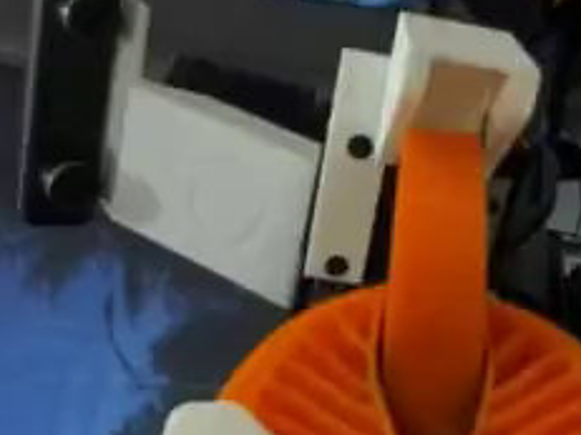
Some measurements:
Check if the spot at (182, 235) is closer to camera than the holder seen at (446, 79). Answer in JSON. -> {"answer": false}
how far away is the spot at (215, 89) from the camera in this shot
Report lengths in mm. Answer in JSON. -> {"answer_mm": 376}
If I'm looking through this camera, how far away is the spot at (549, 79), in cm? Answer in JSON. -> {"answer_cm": 89.9}
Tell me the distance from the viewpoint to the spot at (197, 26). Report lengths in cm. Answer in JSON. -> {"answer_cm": 295.8}
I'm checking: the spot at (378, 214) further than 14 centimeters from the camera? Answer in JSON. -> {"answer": true}
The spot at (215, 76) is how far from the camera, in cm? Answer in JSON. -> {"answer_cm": 38.1}
